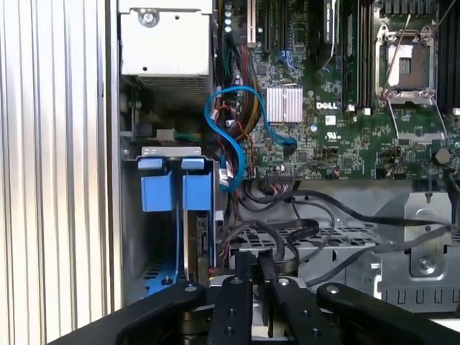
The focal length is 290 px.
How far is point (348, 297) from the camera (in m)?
0.089
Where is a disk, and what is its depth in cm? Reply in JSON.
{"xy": [192, 241], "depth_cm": 22.1}
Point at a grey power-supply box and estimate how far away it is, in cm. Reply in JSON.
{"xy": [166, 43], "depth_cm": 20.0}
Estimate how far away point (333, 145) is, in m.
0.358
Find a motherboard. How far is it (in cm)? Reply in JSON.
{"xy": [316, 122], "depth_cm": 35.5}
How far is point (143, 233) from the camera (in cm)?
27.3
